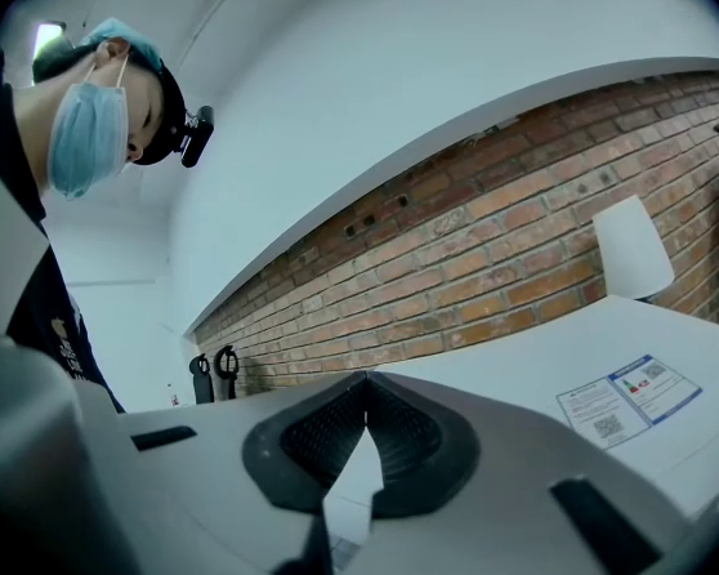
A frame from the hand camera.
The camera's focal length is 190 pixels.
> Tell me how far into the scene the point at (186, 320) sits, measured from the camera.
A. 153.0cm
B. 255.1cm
A. 153.0cm
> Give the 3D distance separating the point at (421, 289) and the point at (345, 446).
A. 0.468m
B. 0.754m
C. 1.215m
A. 0.468m
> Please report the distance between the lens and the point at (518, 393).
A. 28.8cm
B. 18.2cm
B. 18.2cm
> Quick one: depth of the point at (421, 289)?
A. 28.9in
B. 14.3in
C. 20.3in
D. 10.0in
C. 20.3in
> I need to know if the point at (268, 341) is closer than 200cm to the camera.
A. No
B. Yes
B. Yes
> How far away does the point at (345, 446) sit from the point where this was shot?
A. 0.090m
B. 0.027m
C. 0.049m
A. 0.090m
